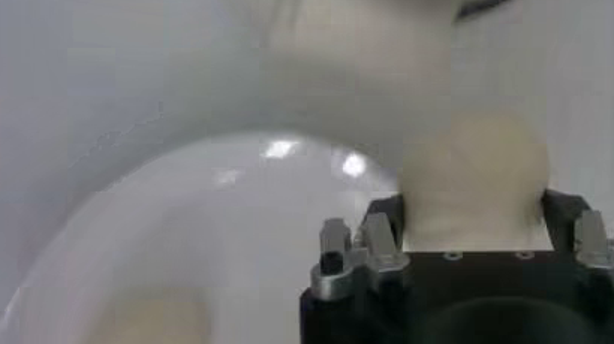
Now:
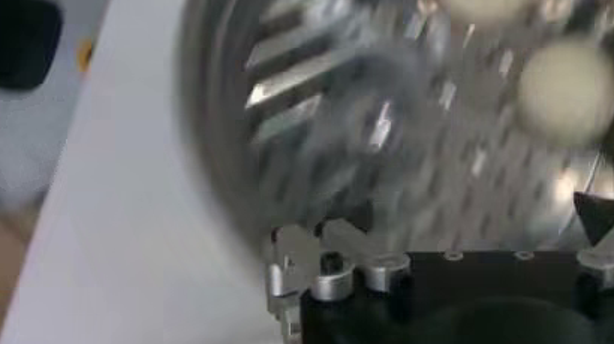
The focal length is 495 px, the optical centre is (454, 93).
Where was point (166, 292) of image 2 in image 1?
[134, 51]
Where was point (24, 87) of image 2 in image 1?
out of view
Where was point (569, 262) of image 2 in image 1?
on the gripper
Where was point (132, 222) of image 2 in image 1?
out of view
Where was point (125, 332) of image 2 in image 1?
[91, 94]
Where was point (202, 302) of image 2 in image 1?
[178, 62]
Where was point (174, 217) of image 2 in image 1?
out of view
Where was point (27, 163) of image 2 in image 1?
out of view
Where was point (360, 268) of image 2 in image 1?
on the gripper
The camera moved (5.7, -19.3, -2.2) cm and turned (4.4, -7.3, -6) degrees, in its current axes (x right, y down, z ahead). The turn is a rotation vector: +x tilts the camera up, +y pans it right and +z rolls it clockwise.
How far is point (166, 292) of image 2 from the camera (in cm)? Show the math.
In image 1: (134, 51)
Lens distortion: small
Corrected for the turn = (134, 51) rotated by (-4.4, 7.3, 6) degrees = (222, 63)
Parallax in y = 63 - 292 = -229 px
Pixels from centre = 63 - 93 = -30 px
Depth = (focal length × move down - pixels from centre × move ahead) / parallax = (495 × (-19.3) - (-30) × (-2.2)) / (-229) = (-9553.5 - 66) / (-229) = -9619.5 / (-229) = 42.0 cm
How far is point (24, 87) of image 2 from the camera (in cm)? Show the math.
In image 1: out of view, so can't triangulate
Depth by eye ≈ 82.5 cm
